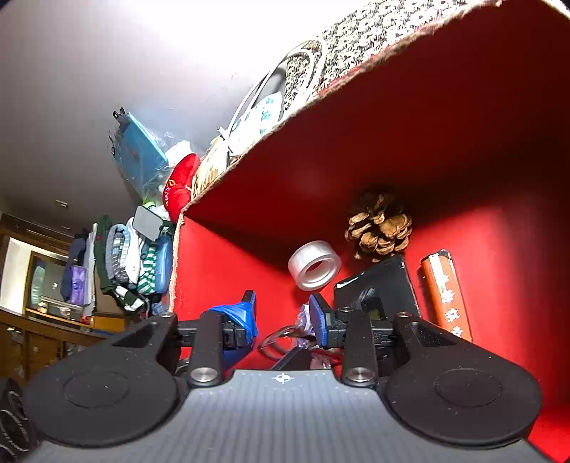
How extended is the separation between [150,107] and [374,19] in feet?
1.826

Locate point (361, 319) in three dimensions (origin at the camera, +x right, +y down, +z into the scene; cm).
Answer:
(2.6, 3.0, 8.6)

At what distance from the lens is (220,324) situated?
8.2 centimetres

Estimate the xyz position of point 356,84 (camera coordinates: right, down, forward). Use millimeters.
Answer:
(33, -70, 109)

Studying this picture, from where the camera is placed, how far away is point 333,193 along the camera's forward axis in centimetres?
18.4

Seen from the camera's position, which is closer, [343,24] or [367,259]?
[367,259]

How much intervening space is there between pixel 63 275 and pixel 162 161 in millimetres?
653

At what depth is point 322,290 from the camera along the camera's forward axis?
237mm

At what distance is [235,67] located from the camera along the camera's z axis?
1.562 ft

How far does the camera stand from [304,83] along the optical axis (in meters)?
0.333

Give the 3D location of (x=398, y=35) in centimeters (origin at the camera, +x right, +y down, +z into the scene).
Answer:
(14.3, -25.2, 24.7)

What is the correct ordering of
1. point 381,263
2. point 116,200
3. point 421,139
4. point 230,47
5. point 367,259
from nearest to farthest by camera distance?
point 421,139, point 381,263, point 367,259, point 230,47, point 116,200

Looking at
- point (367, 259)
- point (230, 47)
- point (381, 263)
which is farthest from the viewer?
point (230, 47)

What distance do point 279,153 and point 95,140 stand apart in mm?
842

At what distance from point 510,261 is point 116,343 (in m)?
0.205

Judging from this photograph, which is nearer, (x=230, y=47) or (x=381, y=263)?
(x=381, y=263)

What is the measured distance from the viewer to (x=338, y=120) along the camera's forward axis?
0.129 meters

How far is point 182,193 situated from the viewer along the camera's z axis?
53.4 cm

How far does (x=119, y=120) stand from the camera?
22.16 inches

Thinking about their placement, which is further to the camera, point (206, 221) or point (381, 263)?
point (206, 221)

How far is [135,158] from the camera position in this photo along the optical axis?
0.648 m

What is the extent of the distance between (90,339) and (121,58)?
230.3 centimetres

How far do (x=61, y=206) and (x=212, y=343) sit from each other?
66.51 inches
